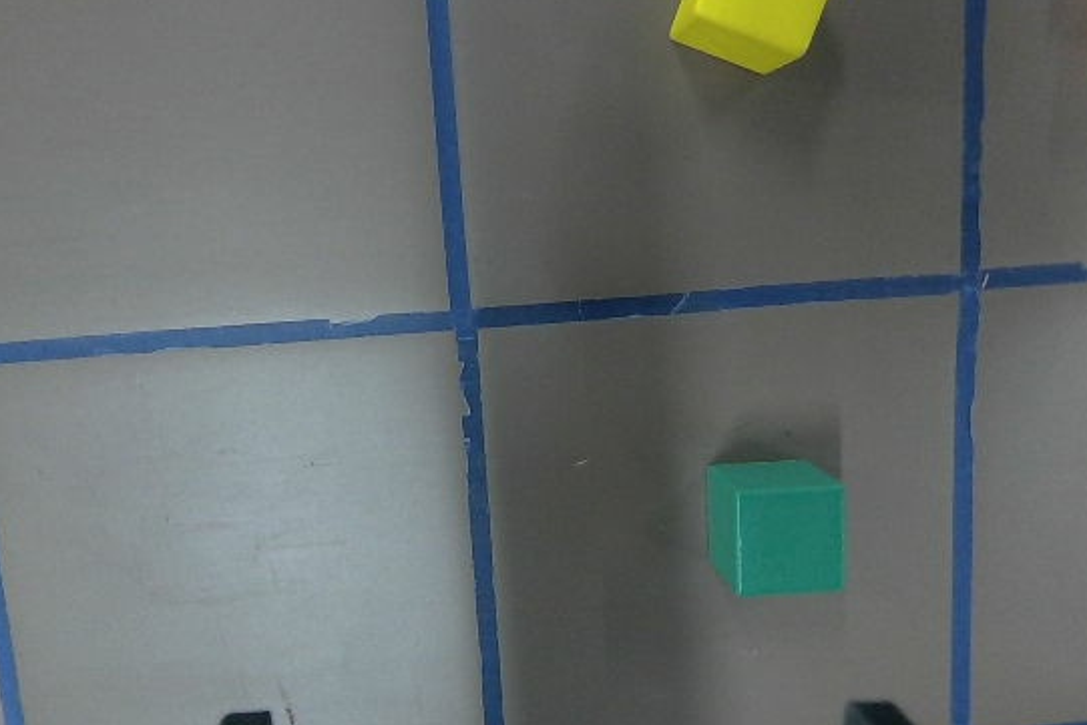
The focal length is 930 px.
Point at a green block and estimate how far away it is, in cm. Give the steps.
Location: (776, 515)
Endpoints: (711, 531), (843, 524)
Size in pixels = √((843 − 711)² + (531 − 524)²) = 132 px
Actual size ≈ 6.0 cm
Depth = focal length × actual size ÷ size in pixels = 930 × 6.0 ÷ 132 = 42.3 cm
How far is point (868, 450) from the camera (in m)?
0.458
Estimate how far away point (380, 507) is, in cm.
45.7
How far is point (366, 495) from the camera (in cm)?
45.5
